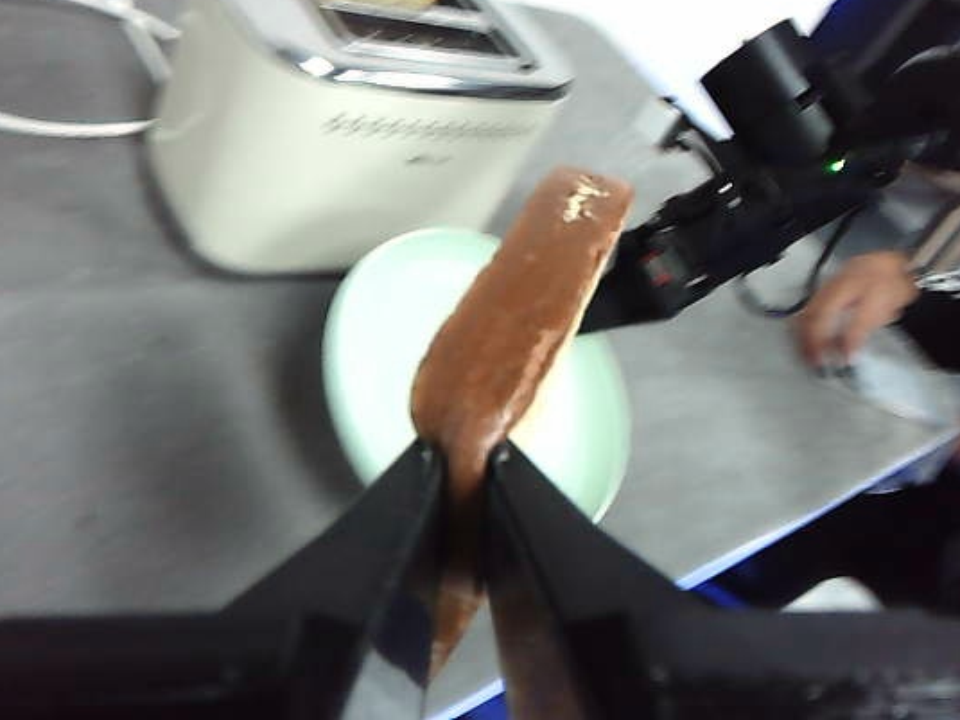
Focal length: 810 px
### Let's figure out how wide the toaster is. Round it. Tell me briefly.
Approximately 25 centimetres.

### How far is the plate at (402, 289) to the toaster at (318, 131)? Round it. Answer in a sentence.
That's roughly 11 centimetres.

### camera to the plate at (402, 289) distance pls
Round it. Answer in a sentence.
That's 49 centimetres.

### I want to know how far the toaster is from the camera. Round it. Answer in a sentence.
That's 47 centimetres.

